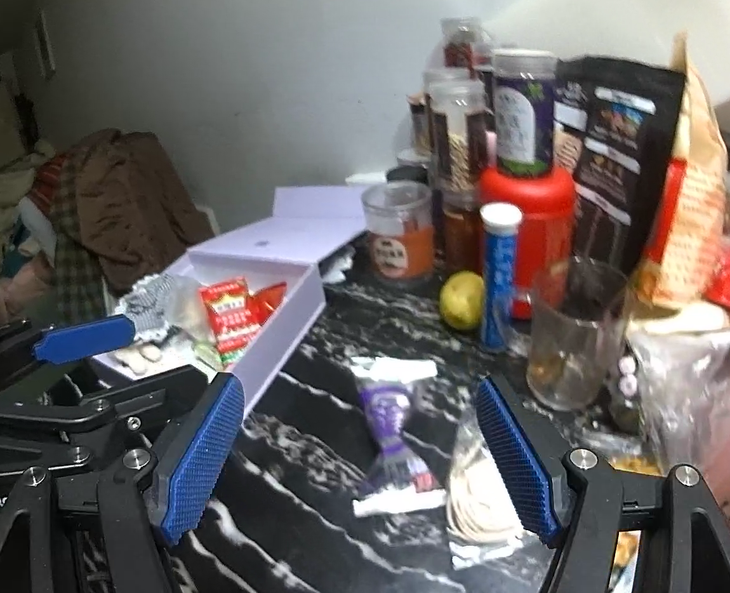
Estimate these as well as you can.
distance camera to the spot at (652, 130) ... 232 mm.
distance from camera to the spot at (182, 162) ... 1022 mm.
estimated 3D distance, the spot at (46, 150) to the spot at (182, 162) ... 1756 mm.
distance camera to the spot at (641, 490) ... 65 mm.
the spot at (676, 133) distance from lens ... 212 mm.
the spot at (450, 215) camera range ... 436 mm.
